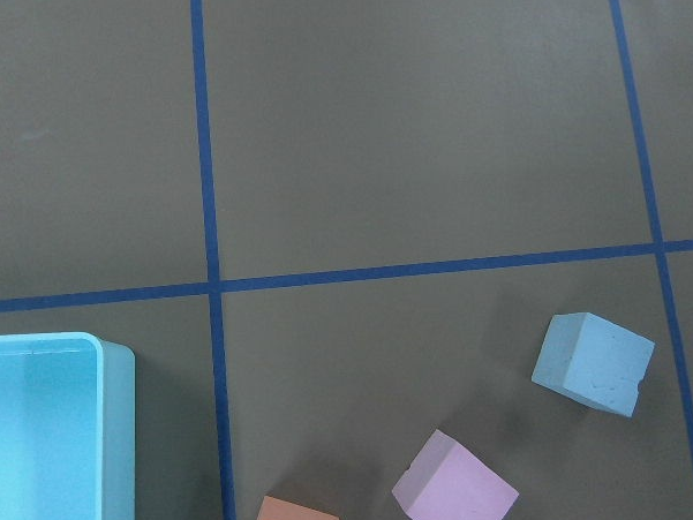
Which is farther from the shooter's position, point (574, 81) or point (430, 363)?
point (574, 81)

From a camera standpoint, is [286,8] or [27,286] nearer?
[27,286]

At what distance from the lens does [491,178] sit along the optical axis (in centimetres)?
49.5

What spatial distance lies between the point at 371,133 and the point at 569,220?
20.0cm

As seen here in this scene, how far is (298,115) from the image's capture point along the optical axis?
1.589 ft

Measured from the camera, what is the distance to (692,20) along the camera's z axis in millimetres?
539

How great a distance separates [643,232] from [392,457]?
31.1 centimetres

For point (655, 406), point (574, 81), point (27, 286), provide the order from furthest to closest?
point (574, 81) > point (655, 406) > point (27, 286)

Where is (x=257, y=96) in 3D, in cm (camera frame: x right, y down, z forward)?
(-8.0, -14.8, 48.3)

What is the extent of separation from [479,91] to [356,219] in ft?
0.563

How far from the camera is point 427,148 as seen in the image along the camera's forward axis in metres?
0.493

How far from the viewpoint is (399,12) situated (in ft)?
1.667

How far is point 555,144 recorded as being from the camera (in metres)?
0.505

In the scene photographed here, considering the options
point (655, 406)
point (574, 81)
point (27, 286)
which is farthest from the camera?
point (574, 81)

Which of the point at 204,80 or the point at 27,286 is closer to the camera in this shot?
the point at 27,286

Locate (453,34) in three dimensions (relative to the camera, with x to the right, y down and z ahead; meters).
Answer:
(0.103, -0.216, 0.512)

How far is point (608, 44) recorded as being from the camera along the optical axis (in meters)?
0.526

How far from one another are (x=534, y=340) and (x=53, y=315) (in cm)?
41.0

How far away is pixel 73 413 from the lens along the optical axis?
42.2 cm

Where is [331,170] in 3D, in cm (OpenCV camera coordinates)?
(-1.3, -8.1, 48.0)

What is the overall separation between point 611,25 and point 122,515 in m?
0.610

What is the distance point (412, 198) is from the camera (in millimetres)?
485

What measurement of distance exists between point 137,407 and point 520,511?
1.087ft
